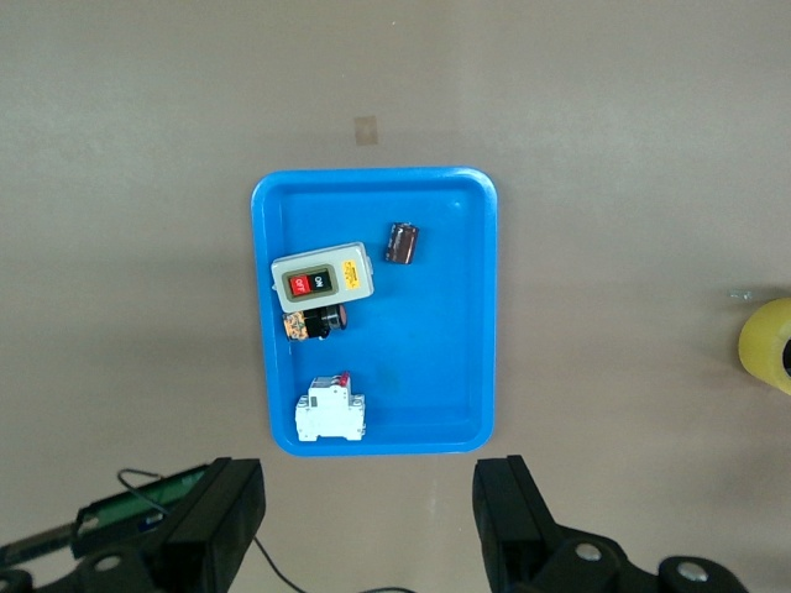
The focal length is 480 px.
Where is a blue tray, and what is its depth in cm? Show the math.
Location: (415, 346)
Edge pixels: (373, 170), (380, 454)
Span in the image = sqrt((380 - 373)^2 + (454 - 170)^2) = 284 px
Real span: about 32.8 cm
Distance = focal length * real span / span in the image = 480 * 32.8 / 284 = 55.4 cm
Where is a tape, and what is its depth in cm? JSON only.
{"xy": [764, 340], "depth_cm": 54.6}
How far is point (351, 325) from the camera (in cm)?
57.0
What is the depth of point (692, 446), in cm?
61.1
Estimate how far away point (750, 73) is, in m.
0.51
